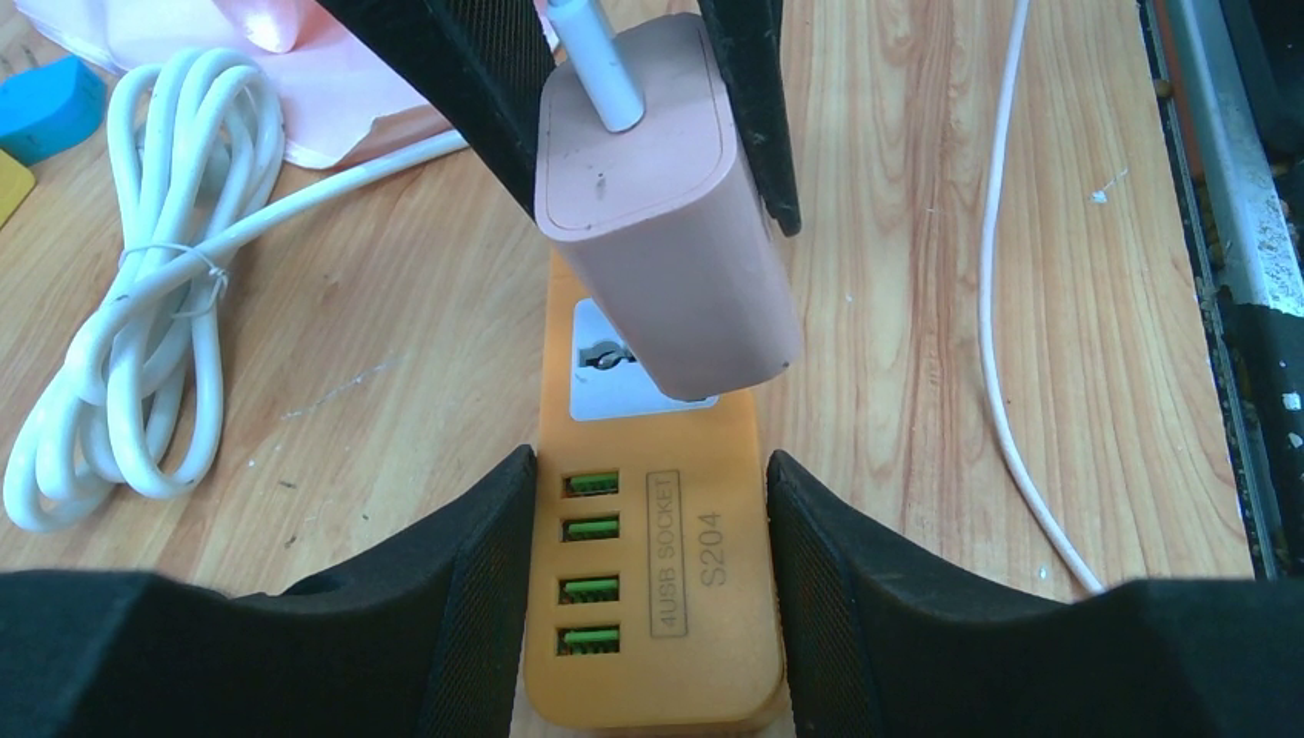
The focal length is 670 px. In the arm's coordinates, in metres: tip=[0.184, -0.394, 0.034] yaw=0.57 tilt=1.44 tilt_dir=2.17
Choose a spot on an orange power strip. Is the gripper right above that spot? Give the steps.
Orange power strip: pixel (654, 641)
Where the gripper would land: (660, 457)
Offset right in the image ≈ 0.002 m
Offset up in the image ≈ -0.040 m
Image right, in the arm's axes = (cos(yaw), sin(yaw)) = (cos(0.57), sin(0.57)) = (0.842, 0.540)
Image up, in the arm's axes = (-sin(yaw), cos(yaw)) = (-0.540, 0.842)
Move = offset right * image right + offset up * image up = 0.002 * (0.842, 0.540) + (-0.040) * (-0.540, 0.842) = (0.023, -0.033) m
New position = tip + move = (0.184, -0.394) + (0.023, -0.033) = (0.207, -0.427) m
Length of the move = sqrt(0.023^2 + (-0.033)^2) = 0.040 m
Lined up (within 0.02 m)? 0.040 >= 0.02, so no
